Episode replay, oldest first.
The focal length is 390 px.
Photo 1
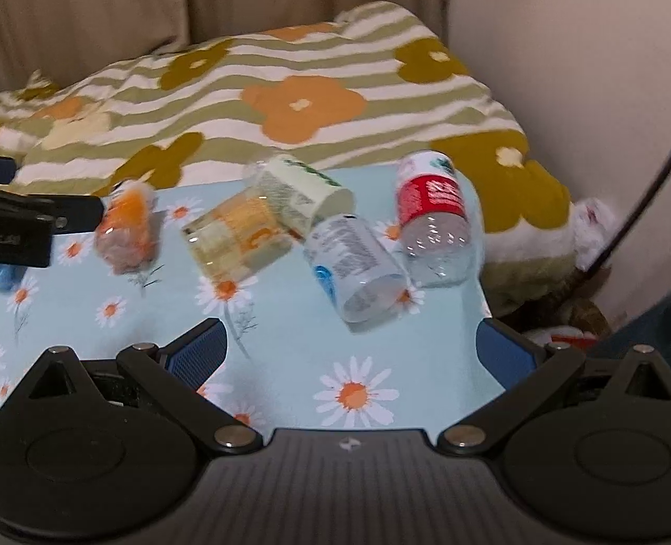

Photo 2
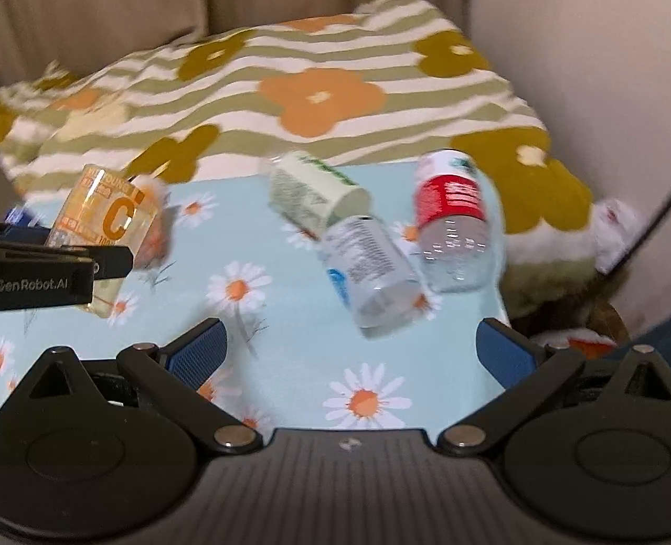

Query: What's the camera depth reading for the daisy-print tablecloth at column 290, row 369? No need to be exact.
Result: ~0.31m
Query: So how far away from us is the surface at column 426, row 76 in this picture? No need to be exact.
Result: ~0.85m
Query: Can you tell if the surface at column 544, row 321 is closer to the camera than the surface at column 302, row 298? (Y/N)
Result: N
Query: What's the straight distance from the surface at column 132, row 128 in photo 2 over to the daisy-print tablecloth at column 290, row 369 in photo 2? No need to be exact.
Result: ~0.90m
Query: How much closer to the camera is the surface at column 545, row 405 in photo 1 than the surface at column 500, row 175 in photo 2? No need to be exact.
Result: 0.43m
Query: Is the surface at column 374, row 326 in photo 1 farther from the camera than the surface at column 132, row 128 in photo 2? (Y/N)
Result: N
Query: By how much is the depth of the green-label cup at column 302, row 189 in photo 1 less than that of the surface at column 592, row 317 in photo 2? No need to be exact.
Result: 0.39m
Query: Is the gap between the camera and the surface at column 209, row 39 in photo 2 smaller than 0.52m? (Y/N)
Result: N
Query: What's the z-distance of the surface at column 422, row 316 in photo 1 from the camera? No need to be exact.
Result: ~0.33m
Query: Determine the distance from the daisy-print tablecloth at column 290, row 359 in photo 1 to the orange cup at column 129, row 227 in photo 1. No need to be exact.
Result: ~0.21m
